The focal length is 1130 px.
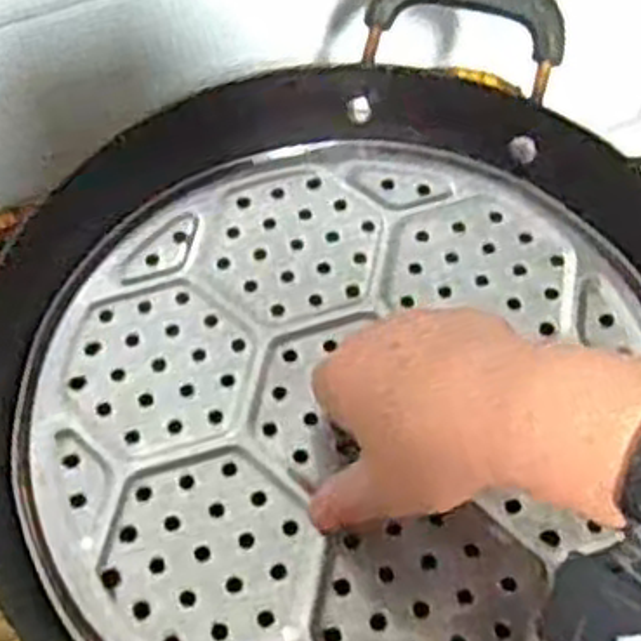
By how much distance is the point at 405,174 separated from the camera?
1.949 feet

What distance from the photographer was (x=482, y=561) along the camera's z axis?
49.4 cm

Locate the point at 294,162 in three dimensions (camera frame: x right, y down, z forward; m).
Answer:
(-0.014, -0.084, 0.600)

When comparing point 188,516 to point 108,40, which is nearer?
point 188,516

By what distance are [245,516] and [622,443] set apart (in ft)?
0.628

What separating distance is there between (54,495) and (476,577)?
18.4 centimetres

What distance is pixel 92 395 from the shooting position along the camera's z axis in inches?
20.77

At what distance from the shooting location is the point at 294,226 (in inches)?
22.76

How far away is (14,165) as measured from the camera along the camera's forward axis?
66.2 cm

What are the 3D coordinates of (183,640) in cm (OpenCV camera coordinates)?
(-5.6, 12.9, 47.3)

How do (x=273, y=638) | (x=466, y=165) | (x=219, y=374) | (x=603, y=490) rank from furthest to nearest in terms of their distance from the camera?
(x=466, y=165) → (x=219, y=374) → (x=273, y=638) → (x=603, y=490)

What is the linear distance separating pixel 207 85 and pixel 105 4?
83mm

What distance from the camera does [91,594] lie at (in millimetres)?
480

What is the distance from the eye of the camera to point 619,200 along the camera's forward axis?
0.558 meters

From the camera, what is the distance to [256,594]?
1.586ft

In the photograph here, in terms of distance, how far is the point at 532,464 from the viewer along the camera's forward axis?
0.382 m

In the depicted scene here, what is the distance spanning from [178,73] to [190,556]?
0.972 feet

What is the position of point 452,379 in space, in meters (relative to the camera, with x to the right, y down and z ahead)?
(0.046, 0.020, 0.407)

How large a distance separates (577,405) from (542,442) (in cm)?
1.6

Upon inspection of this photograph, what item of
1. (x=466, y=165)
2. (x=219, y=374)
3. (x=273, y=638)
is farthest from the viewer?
(x=466, y=165)

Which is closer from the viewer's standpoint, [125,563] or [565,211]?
[125,563]

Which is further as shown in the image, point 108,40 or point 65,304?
point 108,40

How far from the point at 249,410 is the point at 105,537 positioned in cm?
8.5
